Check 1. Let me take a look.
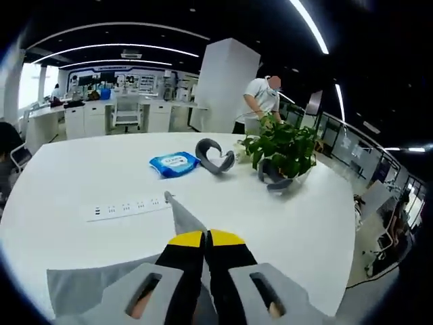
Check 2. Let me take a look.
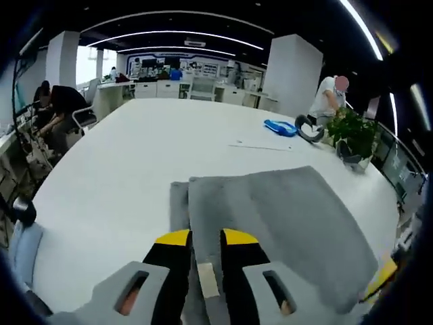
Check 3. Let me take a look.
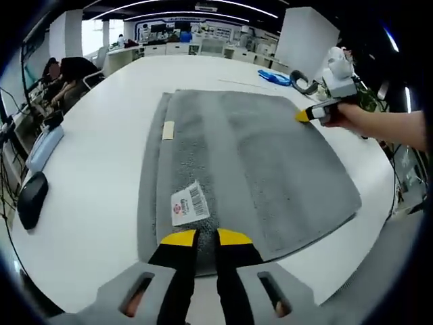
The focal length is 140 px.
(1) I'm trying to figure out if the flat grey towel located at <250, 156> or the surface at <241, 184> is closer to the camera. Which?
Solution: the surface at <241, 184>
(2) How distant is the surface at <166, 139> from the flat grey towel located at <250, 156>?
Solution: 0.11 m
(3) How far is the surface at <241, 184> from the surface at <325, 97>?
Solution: 0.87 m
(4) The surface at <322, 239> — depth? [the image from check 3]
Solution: 0.13 m
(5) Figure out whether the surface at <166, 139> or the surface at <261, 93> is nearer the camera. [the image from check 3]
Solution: the surface at <166, 139>
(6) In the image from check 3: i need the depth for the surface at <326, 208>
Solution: 0.14 m
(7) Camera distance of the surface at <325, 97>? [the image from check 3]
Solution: 0.57 m
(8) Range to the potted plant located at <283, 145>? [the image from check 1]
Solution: 0.55 m
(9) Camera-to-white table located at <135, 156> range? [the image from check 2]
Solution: 0.28 m
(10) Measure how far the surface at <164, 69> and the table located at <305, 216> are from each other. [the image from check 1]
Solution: 6.49 m
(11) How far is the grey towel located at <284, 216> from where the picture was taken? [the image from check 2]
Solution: 0.20 m
